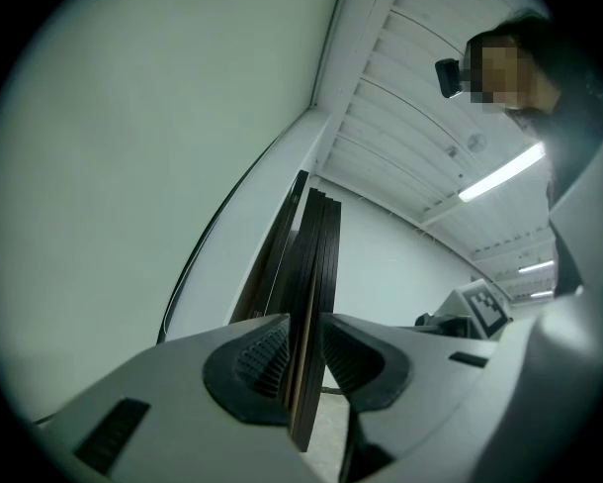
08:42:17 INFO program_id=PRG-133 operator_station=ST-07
In three-dimensional space, how far apart are the spot at (390, 241) and the spot at (336, 117)?
Answer:
Estimated: 72.5 in.
Which one is closer to the lens, the spot at (269, 288) or the dark boards at (317, 262), in this image?
Answer:
The spot at (269, 288) is nearer.
how far the dark boards at (317, 262) from the spot at (275, 283)
Answer:
Best guess: 11.6 in.
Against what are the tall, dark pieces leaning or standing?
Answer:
Next to a white wall.
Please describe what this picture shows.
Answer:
A fisheye view shows gripper jaws in front of tall, dark boards standing by a white wall, with a person at the upper right beneath a ceiling with strip lights.
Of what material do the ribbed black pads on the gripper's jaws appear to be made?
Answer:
They appear to be made of rubber or a flexible plastic.
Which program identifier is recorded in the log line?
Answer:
PRG-133
Is the spot at (275, 283) less than 20 in out from the lens? Write 1 for yes and 0 for no.
Answer:
0
